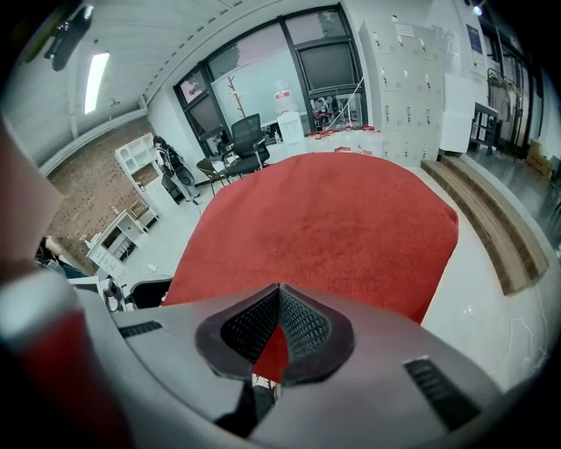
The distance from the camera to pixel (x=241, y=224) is 0.23 meters.
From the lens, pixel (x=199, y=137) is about 2.47 meters away.
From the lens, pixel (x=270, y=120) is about 2.01 meters away.
